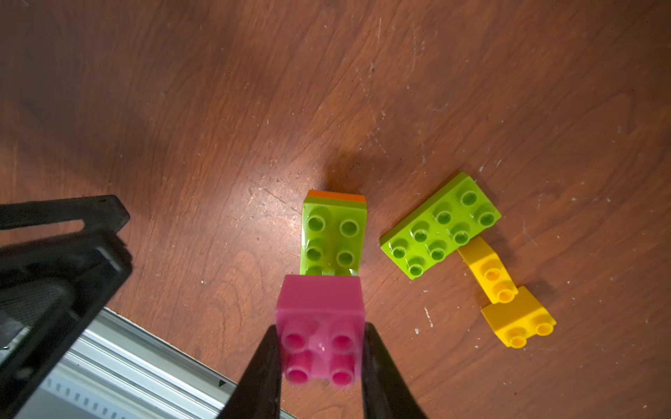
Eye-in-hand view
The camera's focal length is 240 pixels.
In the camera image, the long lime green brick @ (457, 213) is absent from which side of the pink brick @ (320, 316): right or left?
left
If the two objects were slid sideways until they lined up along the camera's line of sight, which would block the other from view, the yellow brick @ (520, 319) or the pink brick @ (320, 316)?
the pink brick
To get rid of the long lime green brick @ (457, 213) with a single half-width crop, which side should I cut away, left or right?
right
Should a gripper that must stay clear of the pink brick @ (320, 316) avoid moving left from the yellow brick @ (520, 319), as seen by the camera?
yes
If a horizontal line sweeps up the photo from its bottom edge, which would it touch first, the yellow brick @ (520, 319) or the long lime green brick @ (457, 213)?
the yellow brick
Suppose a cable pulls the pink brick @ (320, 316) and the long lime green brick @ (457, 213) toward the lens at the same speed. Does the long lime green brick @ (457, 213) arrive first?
no
